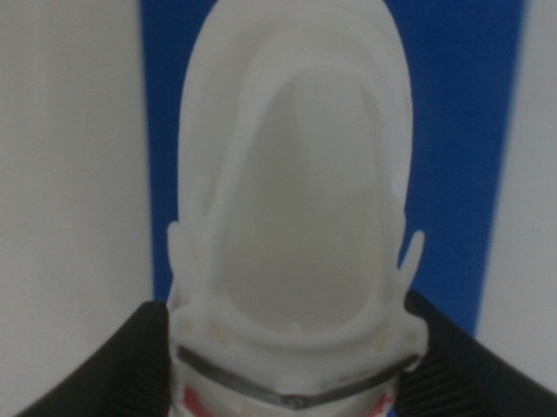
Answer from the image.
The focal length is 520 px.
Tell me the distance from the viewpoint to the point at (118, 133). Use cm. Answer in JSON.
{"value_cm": 16.6}
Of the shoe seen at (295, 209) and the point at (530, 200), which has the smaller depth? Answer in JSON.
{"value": "shoe seen at (295, 209)"}
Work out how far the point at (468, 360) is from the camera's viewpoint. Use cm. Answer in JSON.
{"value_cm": 8.8}
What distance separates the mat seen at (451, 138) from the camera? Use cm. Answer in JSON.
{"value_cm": 15.7}
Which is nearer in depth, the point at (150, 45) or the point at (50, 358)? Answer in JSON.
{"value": "point at (150, 45)"}
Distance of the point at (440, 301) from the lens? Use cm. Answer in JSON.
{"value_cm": 17.1}
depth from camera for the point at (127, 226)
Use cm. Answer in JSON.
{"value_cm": 17.4}
